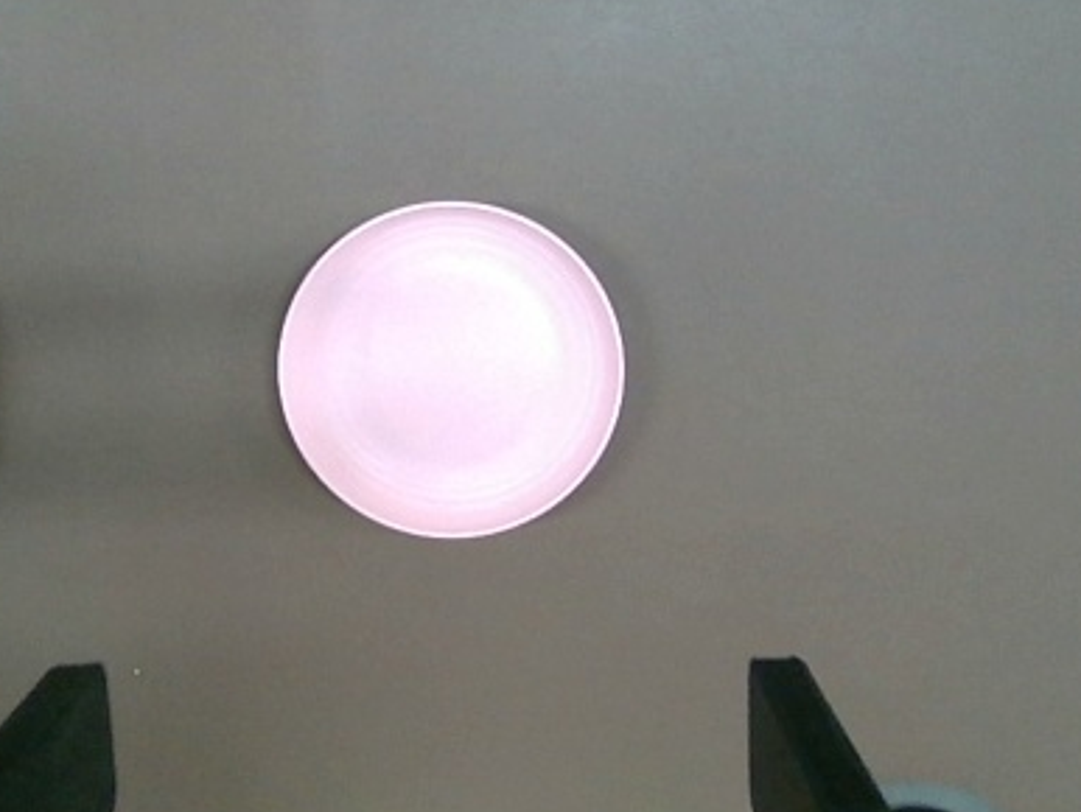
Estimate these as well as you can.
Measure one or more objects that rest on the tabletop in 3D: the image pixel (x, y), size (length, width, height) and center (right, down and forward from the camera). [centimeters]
- pink plate: [446, 368], [19.1, 19.1, 1.9], [-5.2, -2.2, 63.3] cm

